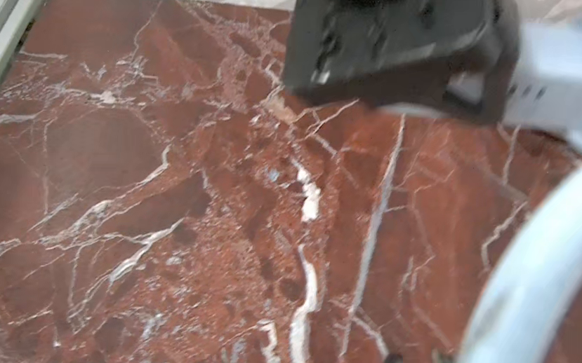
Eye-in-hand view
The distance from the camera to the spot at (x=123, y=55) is 458 millimetres.
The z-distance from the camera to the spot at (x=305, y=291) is 351 millimetres.
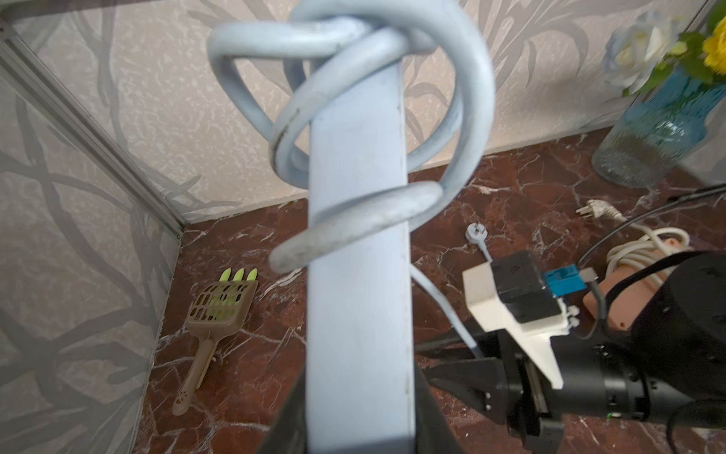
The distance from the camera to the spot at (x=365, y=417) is 61 millimetres.
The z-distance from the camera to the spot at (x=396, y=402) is 61 millimetres.
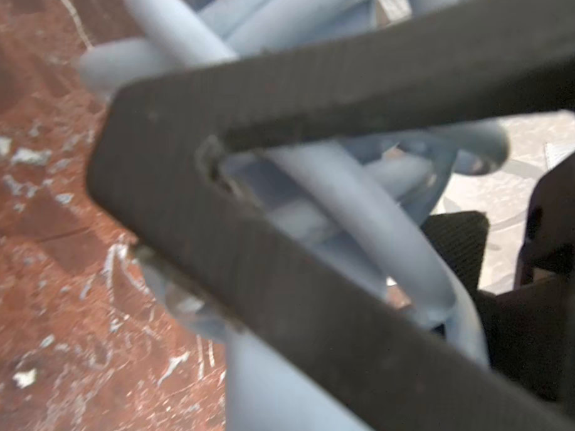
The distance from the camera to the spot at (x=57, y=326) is 154 millimetres.
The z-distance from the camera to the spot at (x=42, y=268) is 154 millimetres.
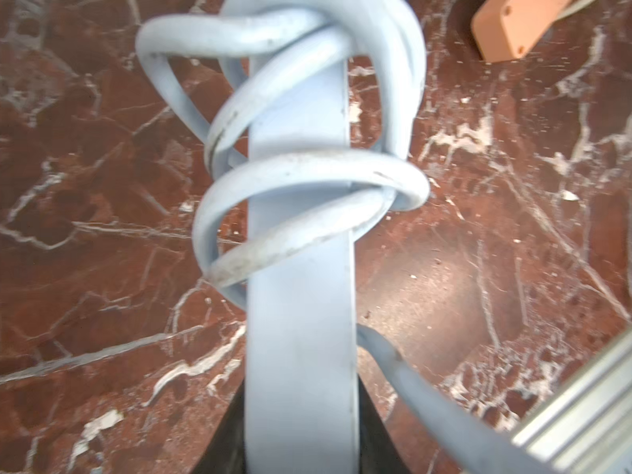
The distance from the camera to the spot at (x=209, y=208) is 69 millimetres.
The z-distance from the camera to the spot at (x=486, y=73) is 282 millimetres.
